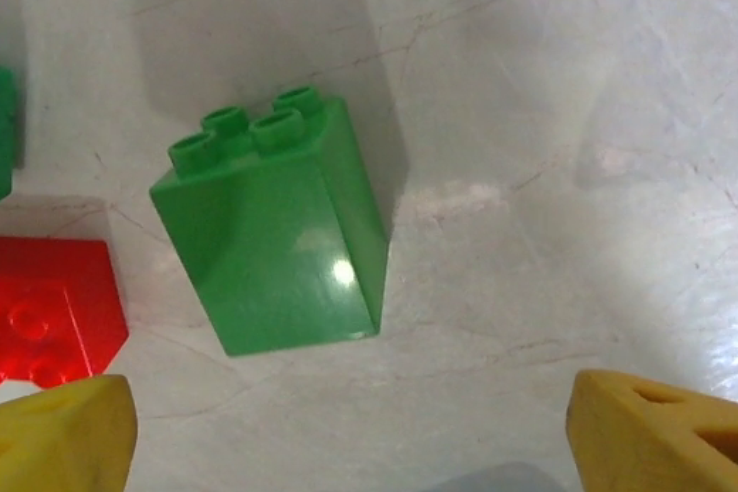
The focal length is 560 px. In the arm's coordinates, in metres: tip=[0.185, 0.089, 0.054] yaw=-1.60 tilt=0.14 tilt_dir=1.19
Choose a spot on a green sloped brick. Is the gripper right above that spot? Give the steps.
Green sloped brick: at (277, 234)
Going straight down, the gripper lands at: (359, 349)
Error right in the picture ≈ -0.013 m
Error up in the picture ≈ 0.025 m
Picture right, in the arm's axes = (cos(yaw), sin(yaw)) = (cos(-1.60), sin(-1.60)) = (-0.029, -1.000)
Picture up, in the arm's axes = (-sin(yaw), cos(yaw)) = (1.000, -0.029)
Move = error right × picture right + error up × picture up = -0.013 × (-0.029, -1.000) + 0.025 × (1.000, -0.029) = (0.025, 0.012) m
New position = tip + move = (0.185, 0.089) + (0.025, 0.012) = (0.210, 0.101) m
Length of the move = √(0.025² + 0.012²) = 0.028 m
Lined up (within 0.02 m)? 0.028 ≥ 0.02, so no
